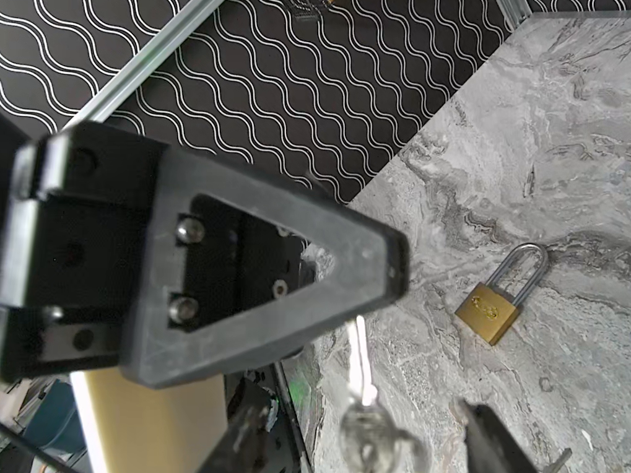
Should someone behind the camera, looking the same way, grab the brass padlock at [491, 311] with their left or right hand if they want to reach across their body?
a) left
b) right
a

Which half of a mirrored copy of this photo contains the brass padlock at [491, 311], left or right?
a) right
b) left
b

